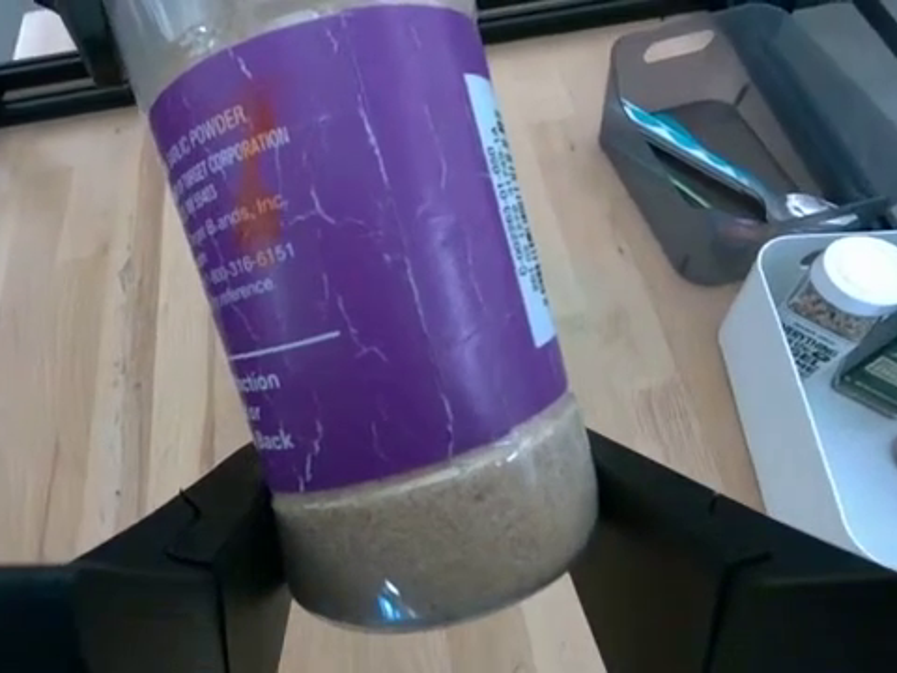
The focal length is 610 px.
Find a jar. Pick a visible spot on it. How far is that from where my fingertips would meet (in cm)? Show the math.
Where the fingertips would meet: pixel (423, 444), depth ≈ 10.9 cm
Jar: pixel (318, 101), depth ≈ 6.7 cm
Forward = object depth - fingertip depth = 6.7 - 10.9 = -4.2 cm
Right of the fingertips ≈ -1.6 cm
Down from the fingertips ≈ -4.5 cm
Distance = √(forward² + right² + down²) = √((-4.2)² + (-1.6)² + (-4.5)²) = 6.4 cm
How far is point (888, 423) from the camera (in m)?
0.381
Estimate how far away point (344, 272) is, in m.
0.068
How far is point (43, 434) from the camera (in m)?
0.444
